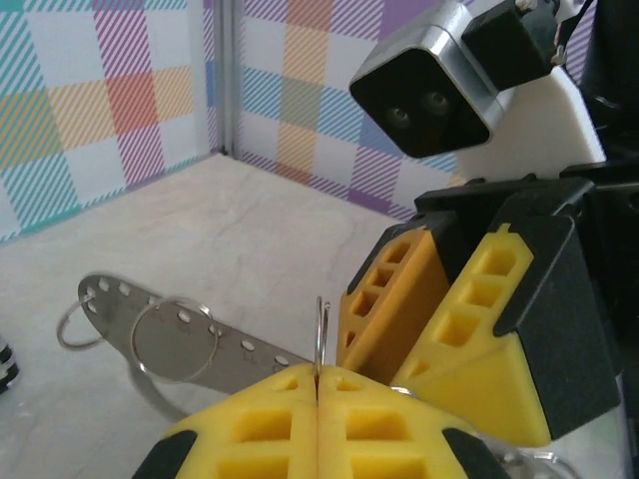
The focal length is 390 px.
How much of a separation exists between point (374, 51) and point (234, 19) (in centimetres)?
69.1

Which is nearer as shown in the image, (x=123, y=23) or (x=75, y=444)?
(x=75, y=444)

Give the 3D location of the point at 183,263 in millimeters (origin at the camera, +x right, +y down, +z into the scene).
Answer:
(-169, 30, 508)

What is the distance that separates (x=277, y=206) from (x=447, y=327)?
22.07 inches

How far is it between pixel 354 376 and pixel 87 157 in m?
0.643

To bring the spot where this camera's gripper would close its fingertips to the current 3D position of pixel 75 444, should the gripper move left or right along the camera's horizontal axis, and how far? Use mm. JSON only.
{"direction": "left", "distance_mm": 193}

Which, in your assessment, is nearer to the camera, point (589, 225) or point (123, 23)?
point (589, 225)

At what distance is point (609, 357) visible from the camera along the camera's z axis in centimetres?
10.9

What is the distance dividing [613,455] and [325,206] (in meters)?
0.481

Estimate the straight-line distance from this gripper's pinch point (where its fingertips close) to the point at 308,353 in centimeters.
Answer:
33.1

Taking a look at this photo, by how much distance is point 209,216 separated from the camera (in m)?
0.608

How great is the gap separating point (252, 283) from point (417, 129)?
0.384m

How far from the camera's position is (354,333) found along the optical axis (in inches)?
5.27

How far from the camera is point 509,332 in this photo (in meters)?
0.092

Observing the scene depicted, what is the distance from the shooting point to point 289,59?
28.35 inches

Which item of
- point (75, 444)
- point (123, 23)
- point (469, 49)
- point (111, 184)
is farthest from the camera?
point (111, 184)

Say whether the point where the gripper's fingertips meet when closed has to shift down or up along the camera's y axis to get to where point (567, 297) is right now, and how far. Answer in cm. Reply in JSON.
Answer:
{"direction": "up", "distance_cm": 2.1}

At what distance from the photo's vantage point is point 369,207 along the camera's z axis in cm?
77.6

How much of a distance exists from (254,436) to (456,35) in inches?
4.55

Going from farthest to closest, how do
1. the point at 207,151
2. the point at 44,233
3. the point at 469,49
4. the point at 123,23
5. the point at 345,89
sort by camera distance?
the point at 207,151 → the point at 345,89 → the point at 123,23 → the point at 44,233 → the point at 469,49

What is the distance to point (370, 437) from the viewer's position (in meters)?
0.074

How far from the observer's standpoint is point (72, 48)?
20.56 inches

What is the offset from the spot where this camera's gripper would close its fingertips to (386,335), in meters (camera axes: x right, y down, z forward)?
(0.024, -0.003, 0.040)

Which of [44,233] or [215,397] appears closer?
[215,397]

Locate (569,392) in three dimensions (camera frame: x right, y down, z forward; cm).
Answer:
(6.6, 3.9, 10.0)

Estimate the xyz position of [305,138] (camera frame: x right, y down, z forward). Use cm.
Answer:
(-1.8, -20.4, 77.9)

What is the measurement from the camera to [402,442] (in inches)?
2.39
